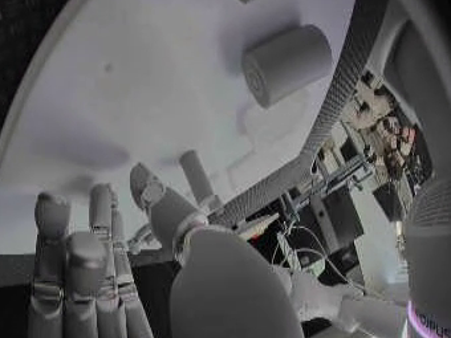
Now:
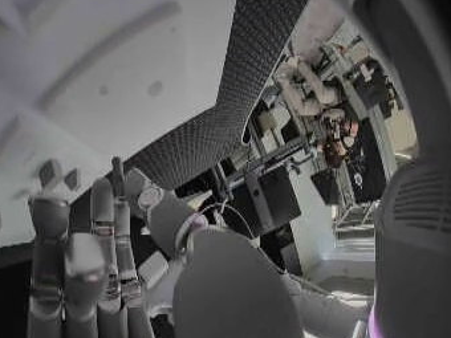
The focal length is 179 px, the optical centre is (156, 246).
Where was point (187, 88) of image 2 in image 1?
[287, 152]
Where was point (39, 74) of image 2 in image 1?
[237, 153]
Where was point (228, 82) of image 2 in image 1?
[307, 141]
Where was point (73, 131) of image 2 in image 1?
[231, 179]
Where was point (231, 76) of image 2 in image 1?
[309, 138]
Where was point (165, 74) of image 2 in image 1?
[280, 149]
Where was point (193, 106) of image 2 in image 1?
[286, 159]
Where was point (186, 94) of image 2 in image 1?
[285, 155]
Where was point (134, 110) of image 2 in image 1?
[260, 167]
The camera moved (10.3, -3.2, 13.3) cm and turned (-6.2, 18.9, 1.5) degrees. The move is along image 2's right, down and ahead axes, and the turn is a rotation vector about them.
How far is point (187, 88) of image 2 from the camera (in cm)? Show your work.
Match in image 1: (287, 152)
Lens distortion: too large to triangulate
Depth ≈ 16.5 cm
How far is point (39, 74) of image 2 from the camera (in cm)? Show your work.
Match in image 1: (237, 153)
Lens distortion: too large to triangulate
Depth ≈ 7.7 cm
